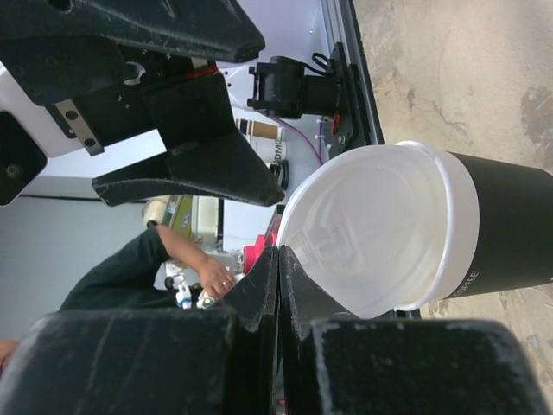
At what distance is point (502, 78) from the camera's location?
0.25 metres

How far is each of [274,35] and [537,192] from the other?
0.75 m

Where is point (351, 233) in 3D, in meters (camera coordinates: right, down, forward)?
(0.035, 0.011, 0.177)

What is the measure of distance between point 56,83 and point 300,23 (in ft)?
2.34

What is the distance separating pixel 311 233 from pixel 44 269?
119.17 inches

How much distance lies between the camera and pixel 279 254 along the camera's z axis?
13.4cm

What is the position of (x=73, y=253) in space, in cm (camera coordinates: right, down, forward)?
(-161.7, 31.7, 259.9)

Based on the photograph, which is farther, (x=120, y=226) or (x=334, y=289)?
(x=120, y=226)

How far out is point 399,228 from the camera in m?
0.17

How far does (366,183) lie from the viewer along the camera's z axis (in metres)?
0.17

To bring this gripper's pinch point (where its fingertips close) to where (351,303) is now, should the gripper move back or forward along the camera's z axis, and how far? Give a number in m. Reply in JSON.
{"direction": "forward", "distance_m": 0.030}

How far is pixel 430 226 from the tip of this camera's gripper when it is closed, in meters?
0.08

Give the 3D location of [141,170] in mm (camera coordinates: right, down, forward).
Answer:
(-90, -27, 214)

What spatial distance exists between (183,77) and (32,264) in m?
3.02

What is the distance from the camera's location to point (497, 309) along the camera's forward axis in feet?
0.82

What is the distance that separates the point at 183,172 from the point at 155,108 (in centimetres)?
4.2

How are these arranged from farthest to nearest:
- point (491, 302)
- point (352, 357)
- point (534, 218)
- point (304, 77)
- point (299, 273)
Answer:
point (304, 77)
point (491, 302)
point (534, 218)
point (299, 273)
point (352, 357)

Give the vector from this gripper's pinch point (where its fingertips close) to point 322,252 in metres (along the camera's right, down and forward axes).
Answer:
(0.022, 0.003, 0.028)

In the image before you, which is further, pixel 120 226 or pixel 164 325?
pixel 120 226

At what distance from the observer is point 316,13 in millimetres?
742

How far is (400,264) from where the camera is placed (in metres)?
0.18

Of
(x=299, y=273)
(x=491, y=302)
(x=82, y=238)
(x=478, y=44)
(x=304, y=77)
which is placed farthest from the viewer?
(x=82, y=238)

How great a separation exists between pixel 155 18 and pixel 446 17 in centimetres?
29.6

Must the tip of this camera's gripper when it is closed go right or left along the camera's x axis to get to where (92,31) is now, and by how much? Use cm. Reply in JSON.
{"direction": "left", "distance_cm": 7.5}

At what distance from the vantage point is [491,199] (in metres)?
0.16

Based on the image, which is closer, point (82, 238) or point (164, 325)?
point (164, 325)

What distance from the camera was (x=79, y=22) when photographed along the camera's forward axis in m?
0.13
